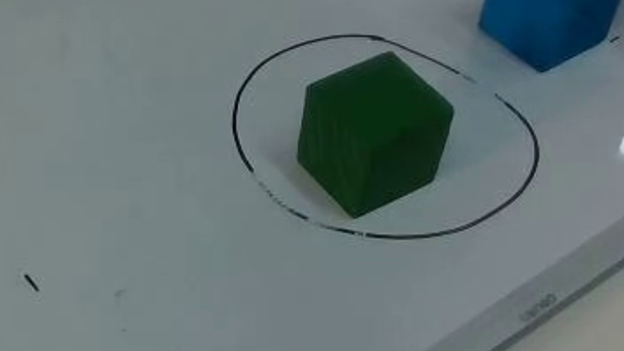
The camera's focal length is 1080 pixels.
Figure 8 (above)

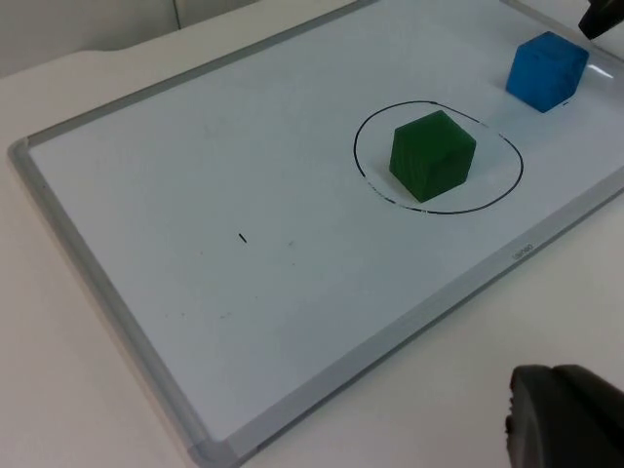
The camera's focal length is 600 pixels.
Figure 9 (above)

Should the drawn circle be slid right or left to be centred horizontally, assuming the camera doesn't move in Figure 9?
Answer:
left
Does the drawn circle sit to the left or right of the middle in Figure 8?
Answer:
right
